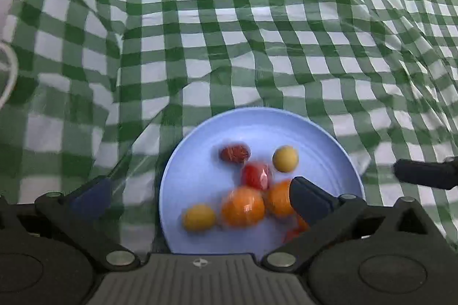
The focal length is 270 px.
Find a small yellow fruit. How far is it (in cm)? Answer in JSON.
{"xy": [285, 158], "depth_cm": 25.2}
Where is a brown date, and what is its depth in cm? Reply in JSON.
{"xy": [234, 154], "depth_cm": 26.3}
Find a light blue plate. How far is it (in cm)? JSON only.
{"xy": [321, 161], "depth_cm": 26.7}
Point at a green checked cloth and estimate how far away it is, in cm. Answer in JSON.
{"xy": [247, 13], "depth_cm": 42.9}
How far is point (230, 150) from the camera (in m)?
0.265
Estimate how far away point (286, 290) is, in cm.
4.8
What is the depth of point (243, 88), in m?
0.334
